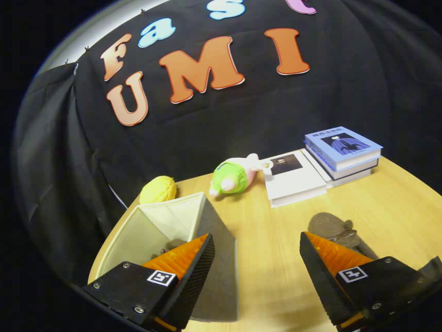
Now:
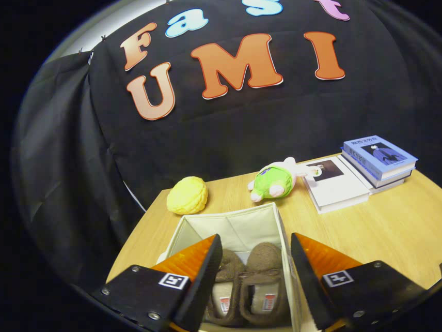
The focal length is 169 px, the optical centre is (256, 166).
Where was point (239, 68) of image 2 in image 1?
[202, 72]
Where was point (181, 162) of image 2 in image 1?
[157, 164]
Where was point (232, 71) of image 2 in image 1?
[195, 75]
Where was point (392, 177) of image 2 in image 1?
[351, 167]
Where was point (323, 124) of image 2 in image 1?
[288, 119]
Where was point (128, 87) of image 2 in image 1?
[108, 96]
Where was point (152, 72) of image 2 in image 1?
[127, 81]
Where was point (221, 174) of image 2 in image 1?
[193, 173]
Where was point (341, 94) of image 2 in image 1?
[306, 88]
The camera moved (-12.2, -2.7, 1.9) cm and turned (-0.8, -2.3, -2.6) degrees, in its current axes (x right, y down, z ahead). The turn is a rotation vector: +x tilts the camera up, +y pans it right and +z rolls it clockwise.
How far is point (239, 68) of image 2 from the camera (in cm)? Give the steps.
Match in image 1: (202, 72)
Lens distortion: too large to triangulate
Depth by eye ~ 60.8 cm
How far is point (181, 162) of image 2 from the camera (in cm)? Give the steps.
Match in image 1: (157, 164)
Lens distortion: too large to triangulate
Depth by eye ~ 83.5 cm
